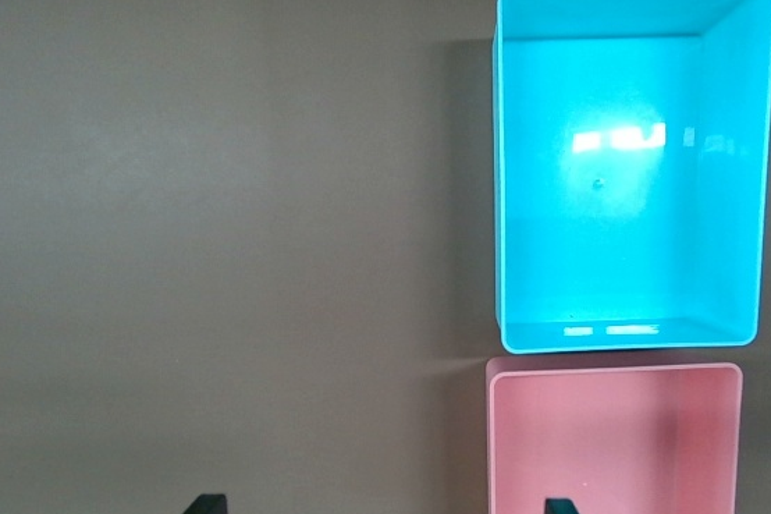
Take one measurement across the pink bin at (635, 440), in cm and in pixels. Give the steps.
Physical size: about 25.3 cm
Opposite edges: (491, 502), (734, 498)
Size in the image = sqrt((734 - 491)^2 + (502 - 498)^2) = 243 px
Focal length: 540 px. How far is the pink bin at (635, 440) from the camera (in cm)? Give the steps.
Distance = focal length * physical size / size in the image = 540 * 25.3 / 243 = 56.2 cm
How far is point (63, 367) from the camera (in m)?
0.592
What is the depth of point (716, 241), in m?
0.549
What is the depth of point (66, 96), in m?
0.552
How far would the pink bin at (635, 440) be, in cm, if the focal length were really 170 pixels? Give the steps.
Distance = focal length * physical size / size in the image = 170 * 25.3 / 243 = 17.7 cm
